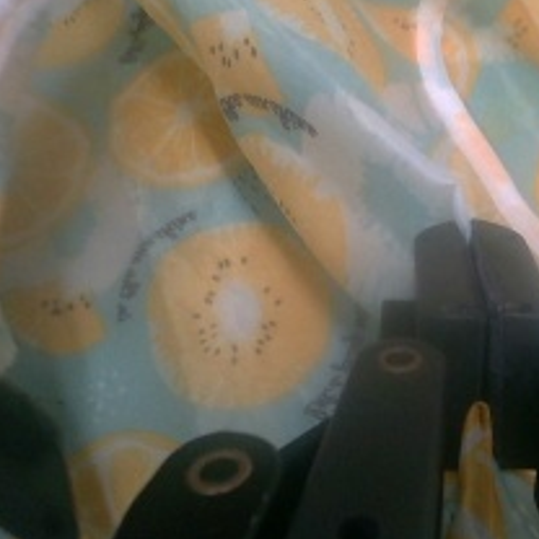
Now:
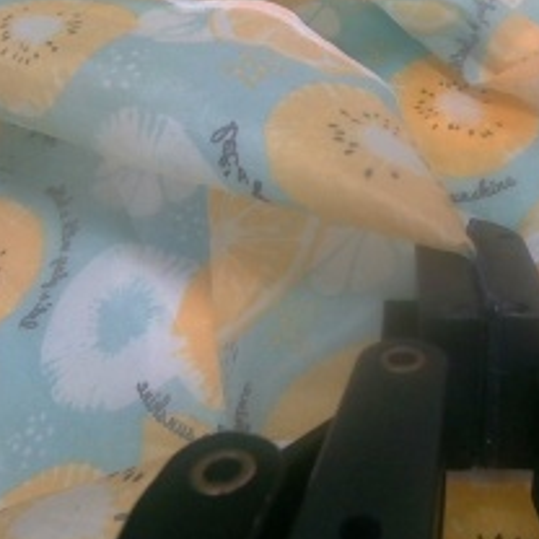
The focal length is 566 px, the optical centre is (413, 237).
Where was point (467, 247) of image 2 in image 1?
moved
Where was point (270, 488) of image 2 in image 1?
on the gripper
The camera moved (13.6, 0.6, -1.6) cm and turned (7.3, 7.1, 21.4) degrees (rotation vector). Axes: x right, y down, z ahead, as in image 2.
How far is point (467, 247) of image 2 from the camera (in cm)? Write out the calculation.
In image 1: it moved, so can't triangulate
Depth ≈ 10.1 cm
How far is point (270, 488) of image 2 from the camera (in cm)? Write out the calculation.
In image 1: it moves with the camera, so can't triangulate
Depth ≈ 5.5 cm
